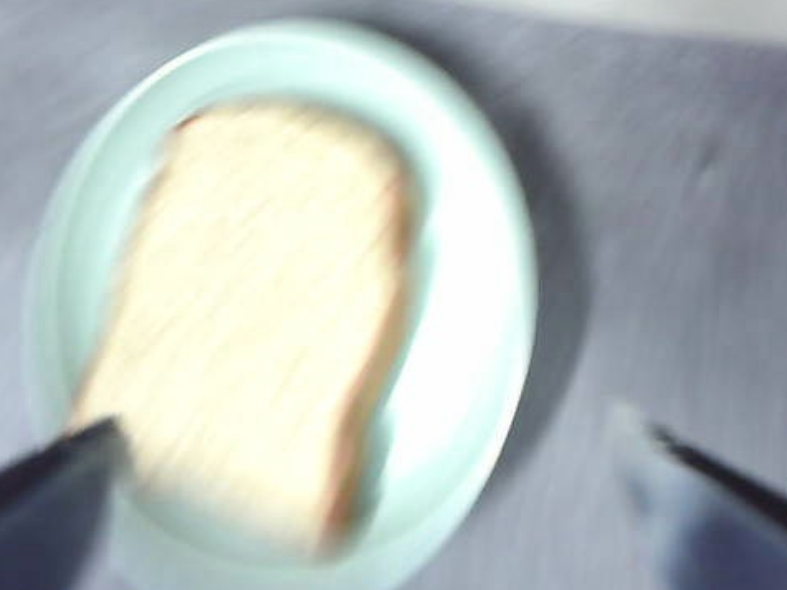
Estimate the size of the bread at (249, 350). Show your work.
True size ≈ 14.8 cm
Edges: (199, 502), (329, 112)
Size in pixels = sqrt((329 - 199)^2 + (502 - 112)^2) = 411 px
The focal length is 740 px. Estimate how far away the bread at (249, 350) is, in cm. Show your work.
Depth = focal length * true size / size in pixels = 740 * 14.8 / 411 = 26.6 cm
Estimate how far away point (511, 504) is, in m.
0.238
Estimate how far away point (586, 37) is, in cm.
23.5
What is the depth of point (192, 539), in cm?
28.0
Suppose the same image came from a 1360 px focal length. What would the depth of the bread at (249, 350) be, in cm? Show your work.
Depth = focal length * true size / size in pixels = 1360 * 14.8 / 411 = 49.0 cm
